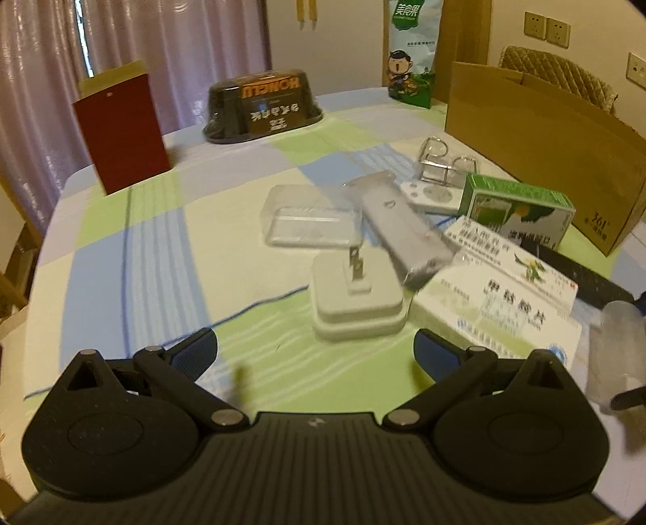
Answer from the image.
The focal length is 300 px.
Prompt: Compare the depth of the surface at (441, 120) and the white plug adapter at pixel (355, 299); which is closer to the camera? Answer in JSON.
Response: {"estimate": "white plug adapter at pixel (355, 299)"}

Prompt: distance from camera to the black lidded container at pixel (263, 107) in meters? Answer in JSON.
Response: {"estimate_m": 0.415}

Prompt: How far is the snack bag at pixel (412, 53) from me, looking through this camera in meters? Answer in JSON.
Response: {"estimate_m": 0.473}

Prompt: Which is further into the scene, the surface at (321, 247) or the red box at pixel (125, 133)? Answer in JSON.
Response: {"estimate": "red box at pixel (125, 133)"}

